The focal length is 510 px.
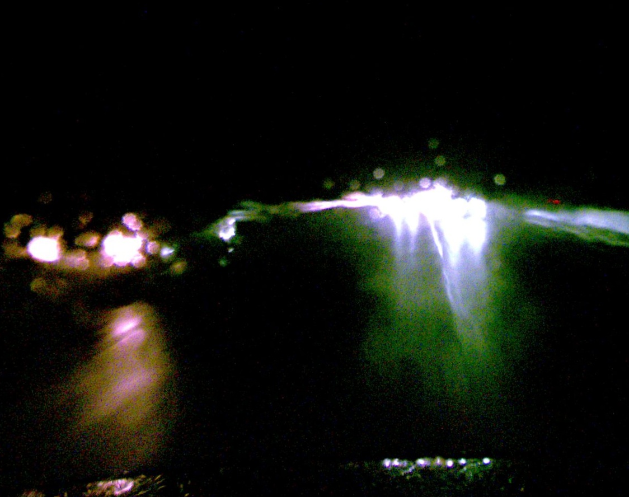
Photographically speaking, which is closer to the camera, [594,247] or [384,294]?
[384,294]

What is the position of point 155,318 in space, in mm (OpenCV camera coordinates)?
(-2246, 978, 8055)

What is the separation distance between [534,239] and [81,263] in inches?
499

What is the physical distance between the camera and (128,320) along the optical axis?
837cm

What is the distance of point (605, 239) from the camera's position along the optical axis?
550 inches

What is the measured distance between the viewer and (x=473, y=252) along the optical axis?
13.1 m

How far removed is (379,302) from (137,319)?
3.64m

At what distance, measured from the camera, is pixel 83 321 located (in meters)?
8.53

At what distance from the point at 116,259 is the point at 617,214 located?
41.8 feet

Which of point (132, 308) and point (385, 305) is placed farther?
point (132, 308)

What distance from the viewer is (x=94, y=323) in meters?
8.27

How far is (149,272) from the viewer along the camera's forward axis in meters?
9.54

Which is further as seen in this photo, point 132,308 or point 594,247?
point 594,247

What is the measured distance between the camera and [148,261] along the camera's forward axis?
372 inches

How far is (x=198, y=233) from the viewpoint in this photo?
37.2 feet

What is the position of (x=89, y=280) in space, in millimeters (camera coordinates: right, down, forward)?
(-3537, 479, 9086)

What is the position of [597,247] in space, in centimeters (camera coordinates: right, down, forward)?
(758, 4, 1274)

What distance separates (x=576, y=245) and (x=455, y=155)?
12.0m

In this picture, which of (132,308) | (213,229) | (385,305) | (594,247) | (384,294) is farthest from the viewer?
(594,247)

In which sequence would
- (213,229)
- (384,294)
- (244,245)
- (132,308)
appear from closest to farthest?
(384,294)
(132,308)
(213,229)
(244,245)

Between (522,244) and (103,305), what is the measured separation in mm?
10806

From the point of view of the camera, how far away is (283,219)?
37770 mm

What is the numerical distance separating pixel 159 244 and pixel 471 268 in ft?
20.1
